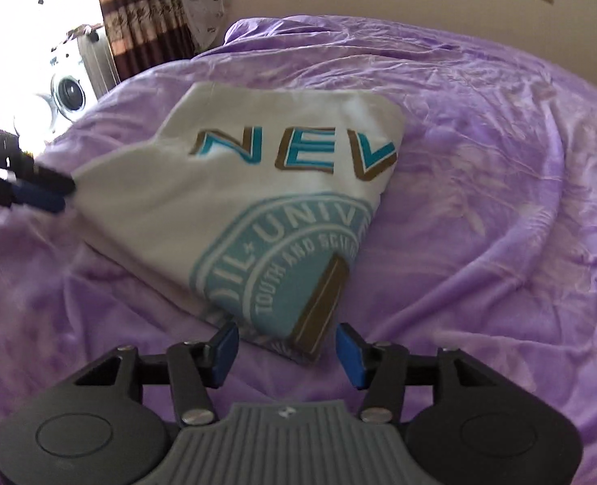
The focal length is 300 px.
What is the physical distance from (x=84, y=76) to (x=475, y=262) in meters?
2.19

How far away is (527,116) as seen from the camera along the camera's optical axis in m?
0.38

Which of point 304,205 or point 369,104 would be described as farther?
point 369,104

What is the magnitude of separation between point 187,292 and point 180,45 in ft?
6.12

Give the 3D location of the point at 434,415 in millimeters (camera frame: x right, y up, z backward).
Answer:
(29, -36, -53)

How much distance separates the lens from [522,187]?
27.6 centimetres

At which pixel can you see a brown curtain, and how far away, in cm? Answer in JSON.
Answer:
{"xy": [145, 20], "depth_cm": 110.2}

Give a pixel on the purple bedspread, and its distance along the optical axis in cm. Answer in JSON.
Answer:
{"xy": [494, 186], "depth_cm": 27.7}

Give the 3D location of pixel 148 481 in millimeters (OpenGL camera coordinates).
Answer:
(-24, -39, -34)

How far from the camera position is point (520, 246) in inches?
8.25

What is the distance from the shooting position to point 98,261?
211 millimetres

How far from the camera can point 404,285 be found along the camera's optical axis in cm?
20.6

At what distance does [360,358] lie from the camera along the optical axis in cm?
9.1

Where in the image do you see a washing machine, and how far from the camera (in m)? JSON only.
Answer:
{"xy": [69, 90], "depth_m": 1.457}

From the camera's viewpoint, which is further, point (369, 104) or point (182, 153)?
point (369, 104)

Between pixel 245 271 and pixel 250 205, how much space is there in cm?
5.3

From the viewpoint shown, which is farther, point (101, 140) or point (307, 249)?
point (101, 140)

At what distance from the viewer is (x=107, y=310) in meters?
0.18

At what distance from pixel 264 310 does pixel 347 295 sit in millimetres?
63

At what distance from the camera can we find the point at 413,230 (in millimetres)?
242

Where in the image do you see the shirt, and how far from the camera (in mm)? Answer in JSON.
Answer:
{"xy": [251, 186], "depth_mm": 233}
